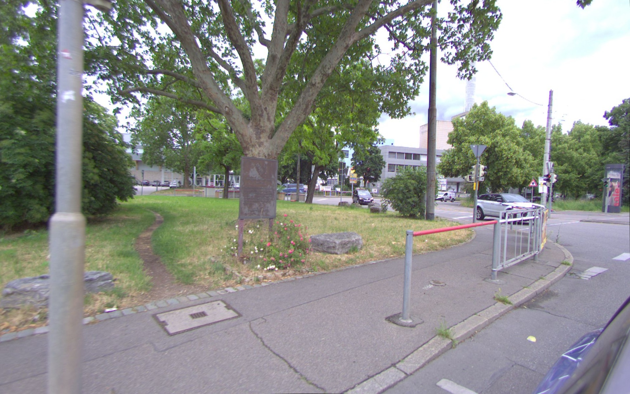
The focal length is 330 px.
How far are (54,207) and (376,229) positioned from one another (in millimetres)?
9291

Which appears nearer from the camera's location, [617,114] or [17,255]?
[17,255]

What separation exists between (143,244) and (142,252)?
40.3 inches

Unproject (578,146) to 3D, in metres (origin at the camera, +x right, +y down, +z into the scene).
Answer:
(52.51, -8.86, 63.90)

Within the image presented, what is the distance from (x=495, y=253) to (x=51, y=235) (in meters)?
10.6

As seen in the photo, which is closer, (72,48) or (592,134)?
(72,48)

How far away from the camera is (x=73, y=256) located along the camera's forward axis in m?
6.06

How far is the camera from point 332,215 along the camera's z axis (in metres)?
15.7

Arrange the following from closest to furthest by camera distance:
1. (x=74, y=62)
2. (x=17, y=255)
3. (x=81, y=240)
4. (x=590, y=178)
(x=74, y=62)
(x=17, y=255)
(x=81, y=240)
(x=590, y=178)

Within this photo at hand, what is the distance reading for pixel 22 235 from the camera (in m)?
7.86

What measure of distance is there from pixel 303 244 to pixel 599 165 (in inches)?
2345

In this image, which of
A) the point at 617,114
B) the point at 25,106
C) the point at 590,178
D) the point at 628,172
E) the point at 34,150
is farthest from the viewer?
the point at 590,178

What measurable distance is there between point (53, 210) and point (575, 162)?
7180 centimetres

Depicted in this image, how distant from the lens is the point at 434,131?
14781 mm

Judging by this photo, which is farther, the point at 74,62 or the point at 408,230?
the point at 408,230

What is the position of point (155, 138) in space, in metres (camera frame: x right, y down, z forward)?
(-24.34, -8.20, 50.96)

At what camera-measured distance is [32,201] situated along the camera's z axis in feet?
28.5

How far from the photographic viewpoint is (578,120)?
63.0 m

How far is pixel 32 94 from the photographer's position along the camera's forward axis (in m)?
8.86

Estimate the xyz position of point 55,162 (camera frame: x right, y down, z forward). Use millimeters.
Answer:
(-7085, -833, 9061)

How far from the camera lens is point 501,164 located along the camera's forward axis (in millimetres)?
40661

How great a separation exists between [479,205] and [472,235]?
467 inches

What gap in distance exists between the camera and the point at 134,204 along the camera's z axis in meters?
21.0
